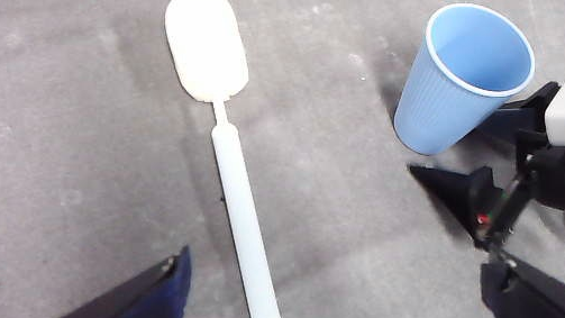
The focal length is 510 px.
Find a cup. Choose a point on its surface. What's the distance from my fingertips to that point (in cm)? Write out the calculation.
Where the fingertips would meet: pixel (338, 265), depth ≈ 13.3 cm
Cup: pixel (473, 63), depth ≈ 41.8 cm
Ahead = object depth - fingertip depth = 41.8 - 13.3 = 28.5 cm
Right of the fingertips ≈ 11.0 cm
Down from the fingertips ≈ -10.8 cm
Distance = √(ahead² + right² + down²) = √(28.5² + 11.0² + (-10.8)²) = 32.4 cm
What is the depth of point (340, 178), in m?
0.412
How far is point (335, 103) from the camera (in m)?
0.448
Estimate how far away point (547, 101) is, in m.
0.358
